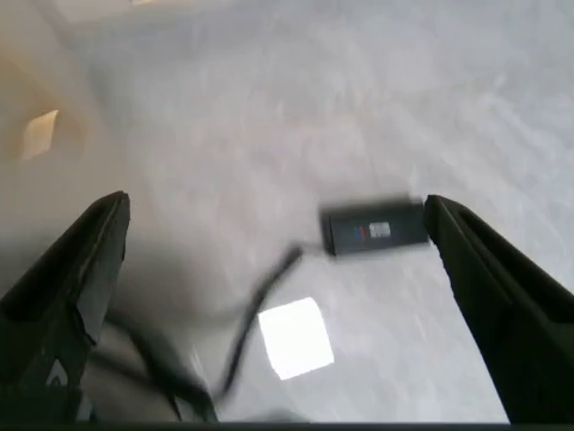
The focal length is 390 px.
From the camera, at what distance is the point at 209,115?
777 mm

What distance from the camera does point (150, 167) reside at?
2.453 feet

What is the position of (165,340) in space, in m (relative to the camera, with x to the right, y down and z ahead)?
(-0.232, 0.239, 0.730)

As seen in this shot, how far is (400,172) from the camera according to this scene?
2.768 feet

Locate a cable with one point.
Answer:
[258,299]

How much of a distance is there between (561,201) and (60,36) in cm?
110.3

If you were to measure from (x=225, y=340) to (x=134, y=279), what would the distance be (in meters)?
0.211

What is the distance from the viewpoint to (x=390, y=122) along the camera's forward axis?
0.848 metres

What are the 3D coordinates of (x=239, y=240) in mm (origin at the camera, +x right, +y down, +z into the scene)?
(-95, 48, 771)

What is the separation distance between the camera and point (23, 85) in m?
0.709

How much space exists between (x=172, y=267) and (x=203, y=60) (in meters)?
0.421

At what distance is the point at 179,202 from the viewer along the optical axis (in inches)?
29.66

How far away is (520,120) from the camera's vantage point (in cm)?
91.2

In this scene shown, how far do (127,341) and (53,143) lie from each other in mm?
406

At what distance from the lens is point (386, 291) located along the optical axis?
818mm
